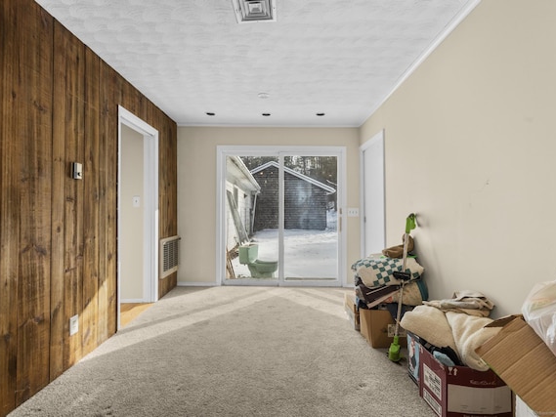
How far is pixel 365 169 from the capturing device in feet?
15.5

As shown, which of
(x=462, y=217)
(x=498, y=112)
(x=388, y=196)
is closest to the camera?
(x=498, y=112)

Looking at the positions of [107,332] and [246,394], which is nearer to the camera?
[246,394]

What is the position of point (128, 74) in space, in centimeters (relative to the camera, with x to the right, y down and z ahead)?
(-142, -127, 307)

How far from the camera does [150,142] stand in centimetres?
403

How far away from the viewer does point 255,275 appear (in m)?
5.01

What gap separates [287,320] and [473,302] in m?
1.87

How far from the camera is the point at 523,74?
1.66 meters

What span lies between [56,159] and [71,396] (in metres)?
1.51

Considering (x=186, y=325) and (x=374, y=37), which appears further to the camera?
(x=186, y=325)

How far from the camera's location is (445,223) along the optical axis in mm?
2435

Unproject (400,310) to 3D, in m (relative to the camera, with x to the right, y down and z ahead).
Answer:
(0.95, 0.79, 2.56)

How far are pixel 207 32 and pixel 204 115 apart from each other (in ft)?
7.02

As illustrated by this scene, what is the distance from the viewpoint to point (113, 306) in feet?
9.83

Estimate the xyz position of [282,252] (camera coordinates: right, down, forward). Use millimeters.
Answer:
(72, 665, 4943)

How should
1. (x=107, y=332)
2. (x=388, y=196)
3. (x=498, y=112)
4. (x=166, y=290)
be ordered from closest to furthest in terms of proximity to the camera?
(x=498, y=112)
(x=107, y=332)
(x=388, y=196)
(x=166, y=290)

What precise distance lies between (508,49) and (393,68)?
4.24ft

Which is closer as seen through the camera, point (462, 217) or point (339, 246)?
point (462, 217)

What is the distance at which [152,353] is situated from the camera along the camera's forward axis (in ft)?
8.50

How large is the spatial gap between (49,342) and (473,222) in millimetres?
2839

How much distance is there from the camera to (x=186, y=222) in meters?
4.84

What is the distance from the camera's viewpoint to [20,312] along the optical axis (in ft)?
6.07

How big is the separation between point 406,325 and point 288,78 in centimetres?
241
